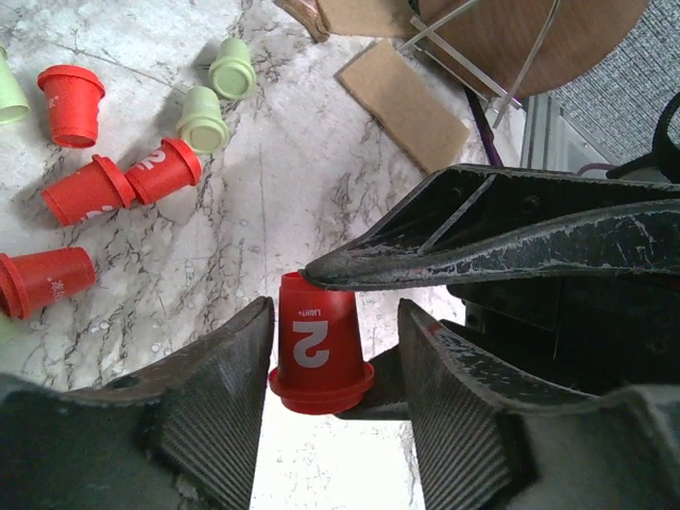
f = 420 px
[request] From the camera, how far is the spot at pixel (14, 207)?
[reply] Looks like 0.242m.
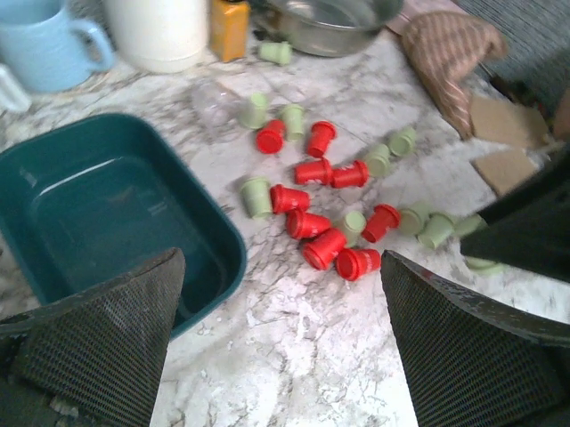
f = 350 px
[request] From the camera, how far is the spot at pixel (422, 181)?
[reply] Looks like 0.492m.
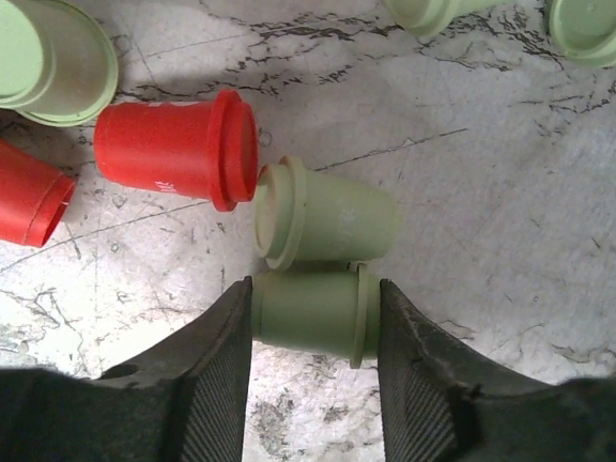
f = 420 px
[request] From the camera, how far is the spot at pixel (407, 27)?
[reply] Looks like 0.134m.
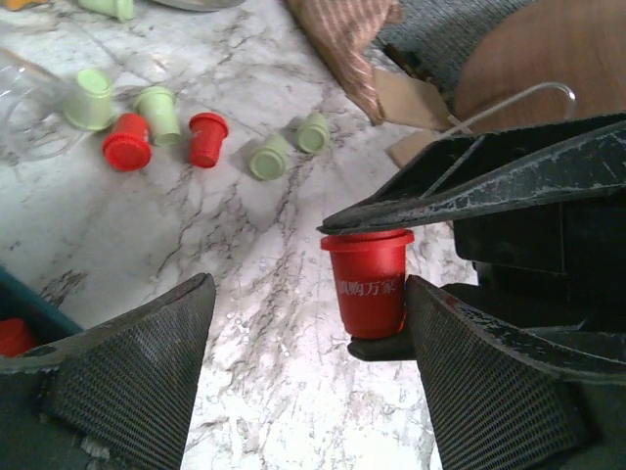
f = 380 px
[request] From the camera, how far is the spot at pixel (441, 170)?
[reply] Looks like 0.172m.
